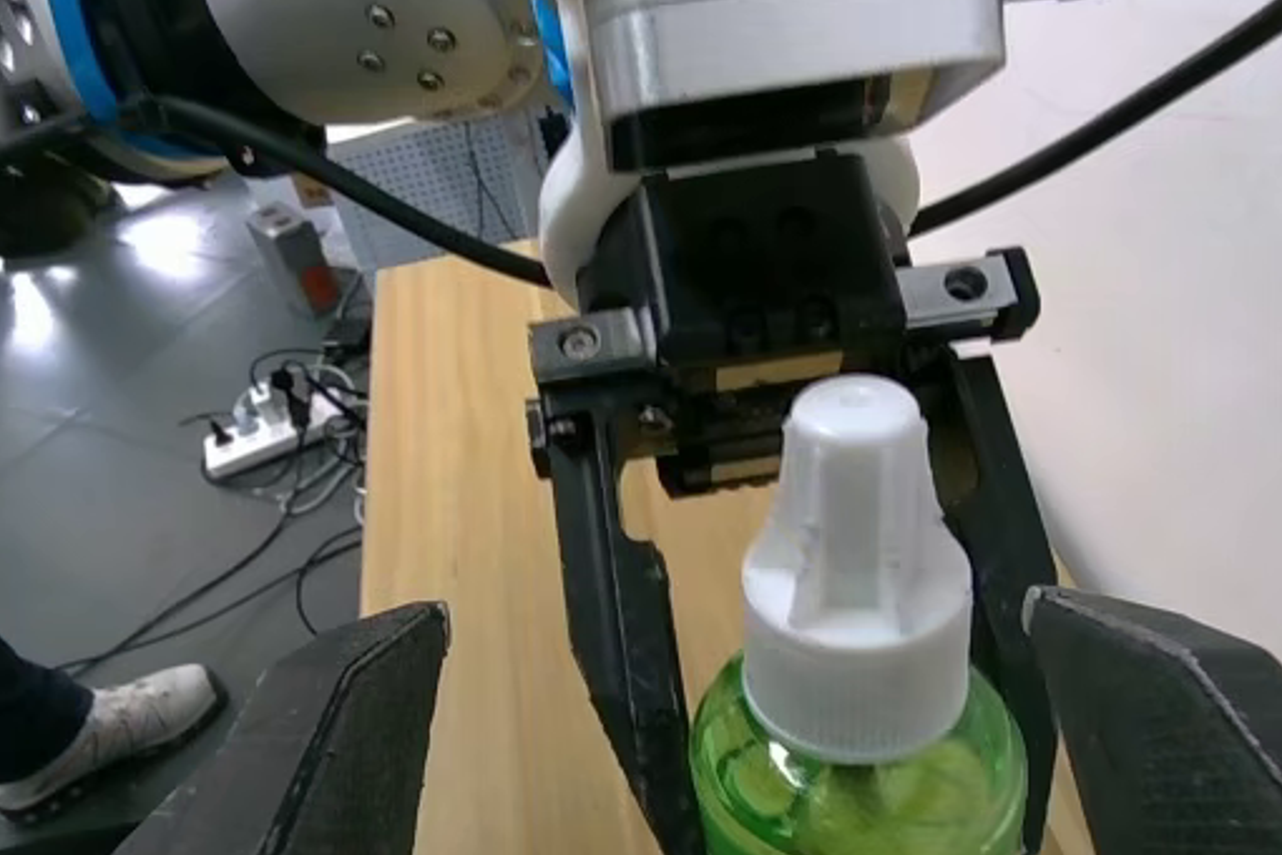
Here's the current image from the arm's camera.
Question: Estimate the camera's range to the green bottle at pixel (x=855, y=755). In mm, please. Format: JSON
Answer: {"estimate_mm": 110}

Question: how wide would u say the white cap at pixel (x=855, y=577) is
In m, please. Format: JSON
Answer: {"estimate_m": 0.024}

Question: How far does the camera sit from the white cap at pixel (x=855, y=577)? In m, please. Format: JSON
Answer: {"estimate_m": 0.102}

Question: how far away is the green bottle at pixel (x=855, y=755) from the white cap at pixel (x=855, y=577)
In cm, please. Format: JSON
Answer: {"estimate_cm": 2.2}

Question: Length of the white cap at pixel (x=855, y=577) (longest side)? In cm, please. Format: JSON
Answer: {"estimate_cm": 4.2}

